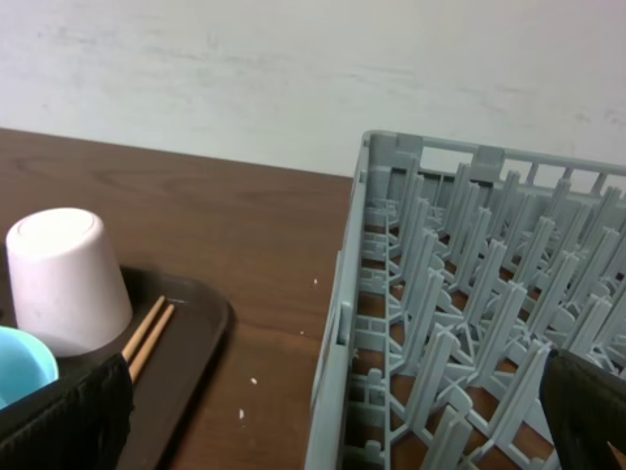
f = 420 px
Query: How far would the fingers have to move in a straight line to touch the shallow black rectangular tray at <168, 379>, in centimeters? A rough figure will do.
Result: The shallow black rectangular tray sits 23 cm from the gripper's fingertips.
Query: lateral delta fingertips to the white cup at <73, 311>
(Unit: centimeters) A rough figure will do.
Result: Seen from the wrist camera, the white cup at <73, 311> is offset from the fingertips by 17 cm to the left.
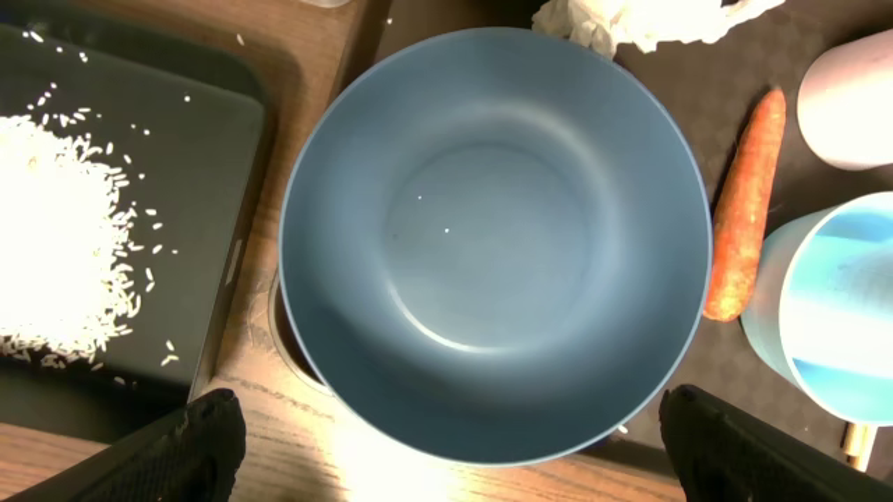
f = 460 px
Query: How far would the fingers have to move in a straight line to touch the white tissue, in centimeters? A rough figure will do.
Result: The white tissue sits 22 cm from the gripper's fingertips.
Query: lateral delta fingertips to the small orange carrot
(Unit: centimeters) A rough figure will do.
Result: Seen from the wrist camera, the small orange carrot is offset from the fingertips by 16 cm to the right.
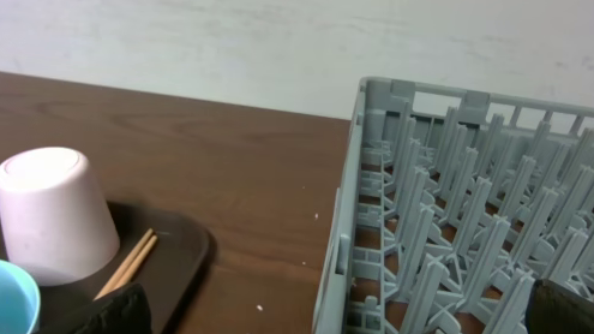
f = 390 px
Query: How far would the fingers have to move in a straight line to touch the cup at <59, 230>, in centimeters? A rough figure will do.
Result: The cup at <59, 230> sits 26 cm from the gripper's fingertips.
